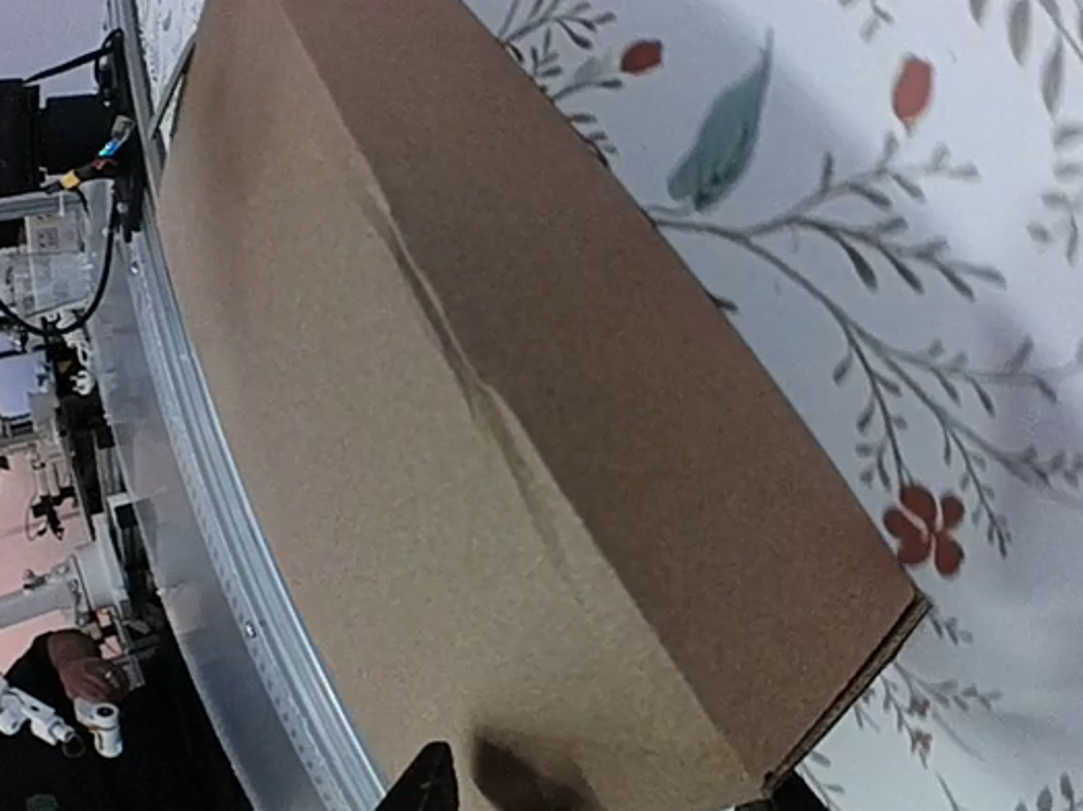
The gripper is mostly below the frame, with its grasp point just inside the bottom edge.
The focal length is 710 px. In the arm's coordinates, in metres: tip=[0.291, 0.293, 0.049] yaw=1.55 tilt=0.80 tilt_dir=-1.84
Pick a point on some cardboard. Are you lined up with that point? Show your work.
Cardboard: pixel (572, 549)
Going straight down, the gripper lands at: (595, 773)
Offset right in the image ≈ 0.004 m
Offset up in the image ≈ 0.040 m
Image right, in the arm's axes = (cos(yaw), sin(yaw)) = (cos(1.55), sin(1.55)) = (0.021, 1.000)
Image up, in the arm's axes = (-sin(yaw), cos(yaw)) = (-1.000, 0.021)
Move = offset right * image right + offset up * image up = 0.004 * (0.021, 1.000) + 0.040 * (-1.000, 0.021) = (-0.040, 0.005) m
New position = tip + move = (0.291, 0.293) + (-0.040, 0.005) = (0.251, 0.298) m
Distance to move = sqrt((-0.040)^2 + 0.005^2) = 0.040 m
Lined up (within 0.02 m)? 0.040 >= 0.02, so no
